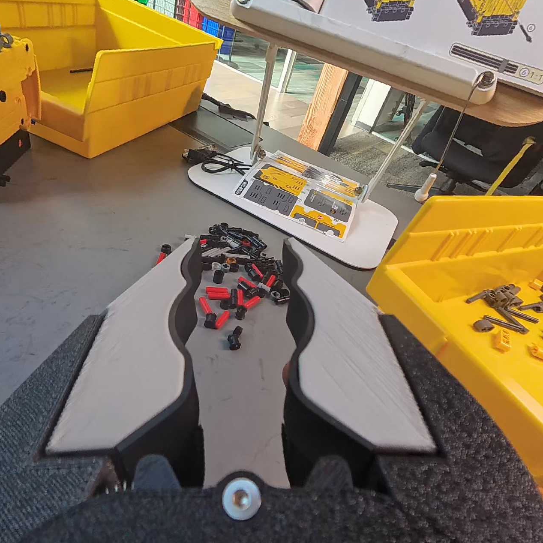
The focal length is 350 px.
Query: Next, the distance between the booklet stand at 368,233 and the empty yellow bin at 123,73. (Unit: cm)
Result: 29.3 centimetres
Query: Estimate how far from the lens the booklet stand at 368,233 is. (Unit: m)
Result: 0.386 metres
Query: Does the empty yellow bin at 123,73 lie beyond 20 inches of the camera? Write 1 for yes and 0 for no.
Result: 0
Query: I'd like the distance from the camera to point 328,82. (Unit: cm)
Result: 240.0 centimetres
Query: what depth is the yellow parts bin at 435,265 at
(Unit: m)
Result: 0.277 metres
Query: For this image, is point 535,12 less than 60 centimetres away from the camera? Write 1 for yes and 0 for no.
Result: 1
